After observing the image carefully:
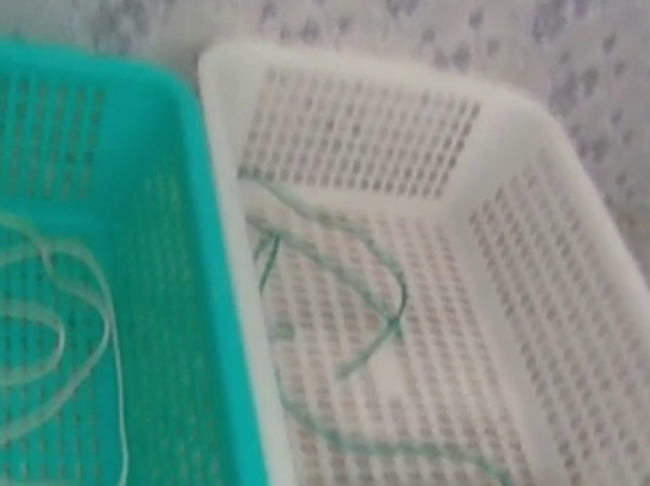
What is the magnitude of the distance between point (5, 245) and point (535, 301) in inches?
13.53

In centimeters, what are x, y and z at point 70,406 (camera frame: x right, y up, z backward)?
(-13.6, -8.8, -44.8)

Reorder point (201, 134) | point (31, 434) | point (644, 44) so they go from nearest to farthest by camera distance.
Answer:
point (31, 434), point (201, 134), point (644, 44)

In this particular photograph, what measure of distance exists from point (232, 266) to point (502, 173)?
0.28m

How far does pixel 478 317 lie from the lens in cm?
60.6

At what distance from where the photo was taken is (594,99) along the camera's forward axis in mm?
683

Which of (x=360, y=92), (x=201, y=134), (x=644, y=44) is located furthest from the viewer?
(x=644, y=44)

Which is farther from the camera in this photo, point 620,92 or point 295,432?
point 620,92

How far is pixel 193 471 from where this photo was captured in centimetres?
38.0

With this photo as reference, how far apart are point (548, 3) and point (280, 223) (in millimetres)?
233

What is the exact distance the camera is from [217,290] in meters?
0.40

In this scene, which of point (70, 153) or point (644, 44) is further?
point (644, 44)

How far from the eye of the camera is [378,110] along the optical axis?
0.59 meters

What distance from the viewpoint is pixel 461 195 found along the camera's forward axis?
2.138ft

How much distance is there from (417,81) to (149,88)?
7.61 inches

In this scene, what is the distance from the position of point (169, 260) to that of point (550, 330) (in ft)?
0.86

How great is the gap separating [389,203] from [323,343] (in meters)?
0.15

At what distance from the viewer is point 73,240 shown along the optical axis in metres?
0.52

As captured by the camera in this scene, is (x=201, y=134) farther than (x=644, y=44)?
No

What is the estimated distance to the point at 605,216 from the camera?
56.3 centimetres

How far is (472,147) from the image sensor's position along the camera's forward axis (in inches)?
24.92

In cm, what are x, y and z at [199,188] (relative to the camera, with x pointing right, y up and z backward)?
(-6.5, 2.8, -44.3)

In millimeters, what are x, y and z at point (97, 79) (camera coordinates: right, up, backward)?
(-129, 92, -479)
